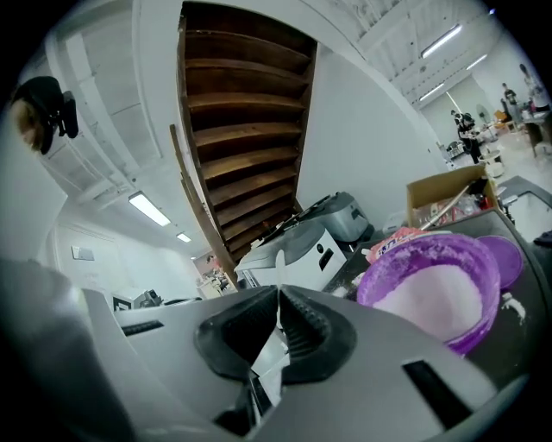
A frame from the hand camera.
Between the spot at 294,111 and the spot at 189,200, which is nearer the lens?
Answer: The spot at 294,111
I want to know how far the spot at 173,179 is from the camera.
Answer: 5.5 ft
What's the z-distance of the spot at 241,250 from the camera?
Answer: 6.3 ft
Checking: how far is the spot at 361,197 from my camera right now?
Answer: 4.2 ft
Need to know if the spot at 290,187 is further from the camera than the spot at 215,223.
Answer: Yes
I want to know how far the spot at 241,250 is from the spot at 294,111.
Answer: 6.4 ft
